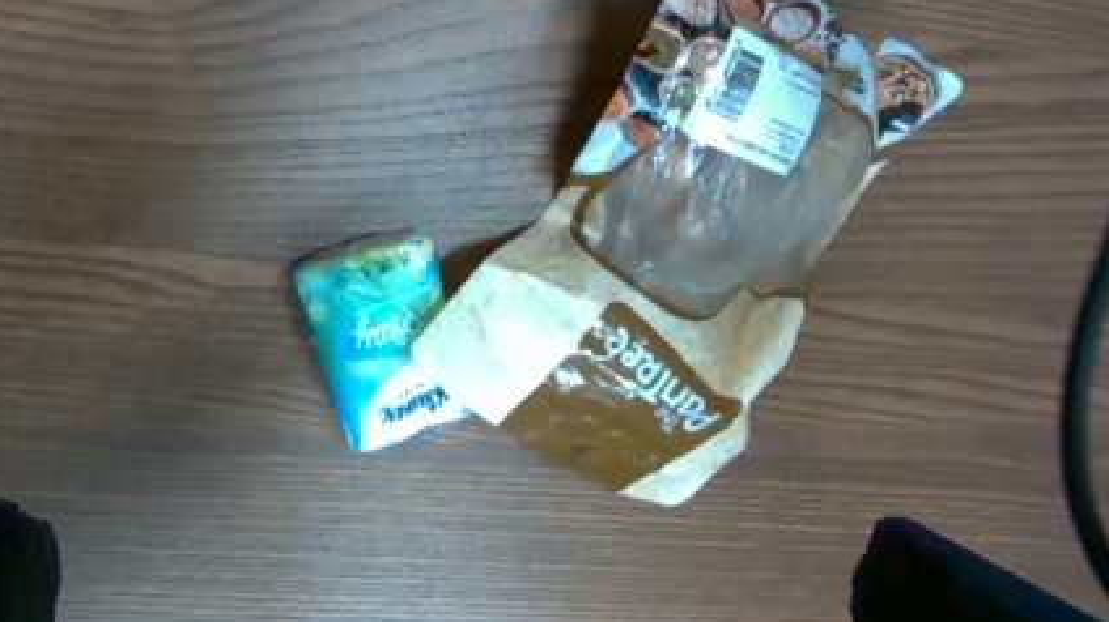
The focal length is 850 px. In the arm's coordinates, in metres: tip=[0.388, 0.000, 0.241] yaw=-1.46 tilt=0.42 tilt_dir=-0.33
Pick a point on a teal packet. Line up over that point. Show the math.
Teal packet: at (372, 291)
Going straight down, the gripper lands at: (333, 302)
Error right in the image ≈ 0.014 m
Error up in the image ≈ 0.005 m
Image right, in the arm's axes = (cos(yaw), sin(yaw)) = (cos(-1.46), sin(-1.46)) = (0.111, -0.994)
Image up, in the arm's axes = (-sin(yaw), cos(yaw)) = (0.994, 0.111)
Move = error right × image right + error up × image up = 0.014 × (0.111, -0.994) + 0.005 × (0.994, 0.111) = (0.007, -0.013) m
Target = tip + move = (0.388, 0.000) + (0.007, -0.013) = (0.395, -0.013) m
Distance to move = √(0.007² + (-0.013)²) = 0.015 m
Lined up before the move (within 0.02 m)? 0.015 < 0.02, so yes
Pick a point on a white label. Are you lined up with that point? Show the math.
White label: at (749, 118)
Going straight down, the gripper lands at: (333, 302)
Error right in the image ≈ 0.141 m
Error up in the image ≈ 0.067 m
Image right, in the arm's axes = (cos(yaw), sin(yaw)) = (cos(-1.46), sin(-1.46)) = (0.111, -0.994)
Image up, in the arm's axes = (-sin(yaw), cos(yaw)) = (0.994, 0.111)
Move = error right × image right + error up × image up = 0.141 × (0.111, -0.994) + 0.067 × (0.994, 0.111) = (0.082, -0.133) m
Target = tip + move = (0.388, 0.000) + (0.082, -0.133) = (0.470, -0.133) m
Distance to move = √(0.082² + (-0.133)²) = 0.156 m
Lined up (within 0.02 m)? 0.156 ≥ 0.02, so no
